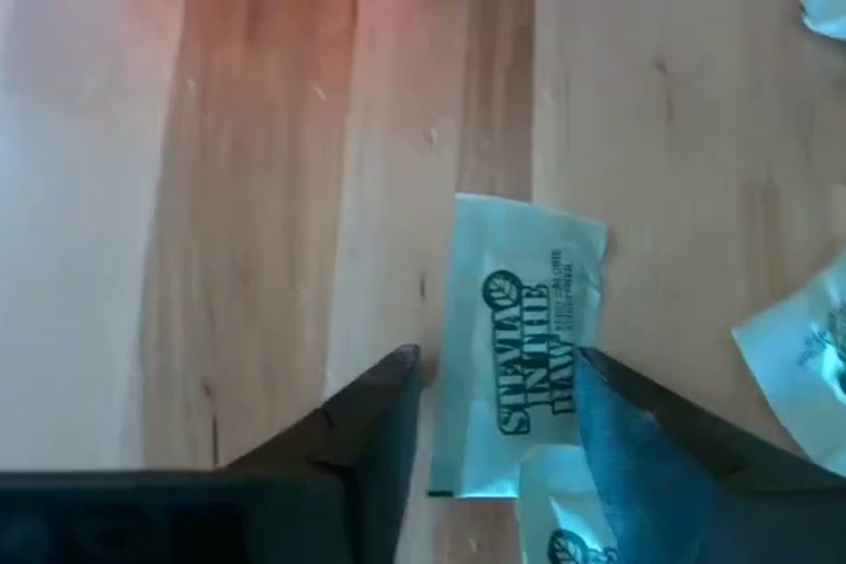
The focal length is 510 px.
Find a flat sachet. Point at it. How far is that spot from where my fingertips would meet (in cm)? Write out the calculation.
Where the fingertips would meet: pixel (504, 374), depth ≈ 11.0 cm
Flat sachet: pixel (525, 314), depth ≈ 10.9 cm
Ahead = object depth − fingertip depth = 10.9 − 11.0 = -0.1 cm
Right of the fingertips ≈ 0.4 cm
Down from the fingertips ≈ -1.3 cm
Total distance = √(ahead² + right² + down²) = √((-0.1)² + 0.4² + (-1.3)²) = 1.4 cm
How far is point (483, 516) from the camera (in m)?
0.105
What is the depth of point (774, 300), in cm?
10.9
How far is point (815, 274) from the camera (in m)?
0.110
